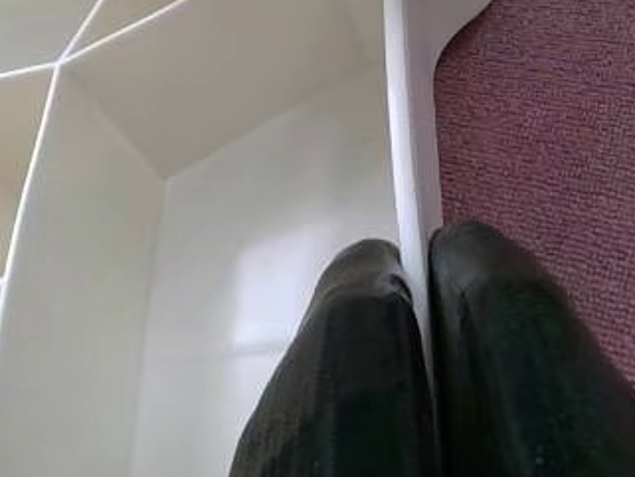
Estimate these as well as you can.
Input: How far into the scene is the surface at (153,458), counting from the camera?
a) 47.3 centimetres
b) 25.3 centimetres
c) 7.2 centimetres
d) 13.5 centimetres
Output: d
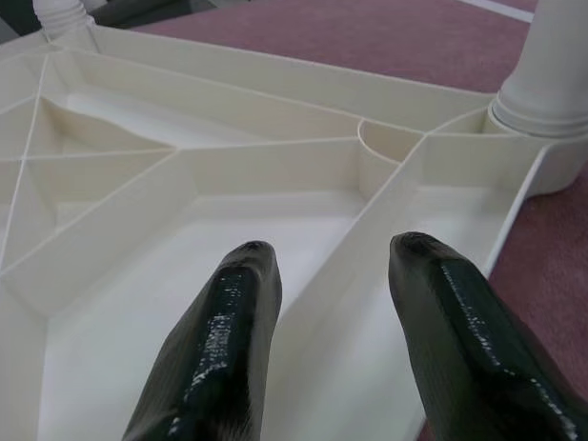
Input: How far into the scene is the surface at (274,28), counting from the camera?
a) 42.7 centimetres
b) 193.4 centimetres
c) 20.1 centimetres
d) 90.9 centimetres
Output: a
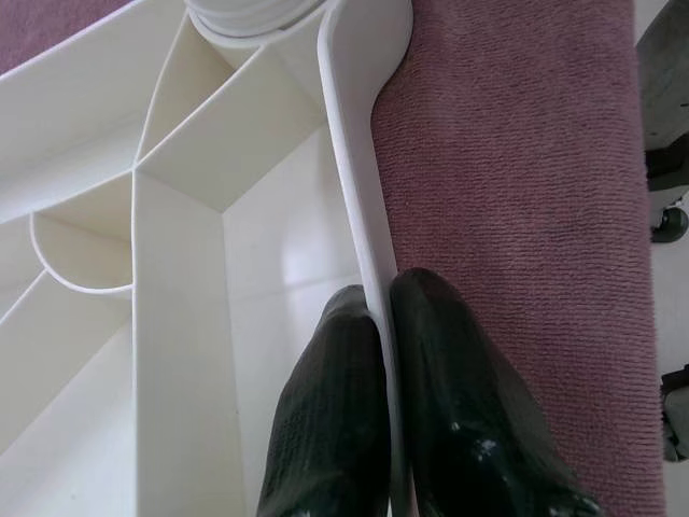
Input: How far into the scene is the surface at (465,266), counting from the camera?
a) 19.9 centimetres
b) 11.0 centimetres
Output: b
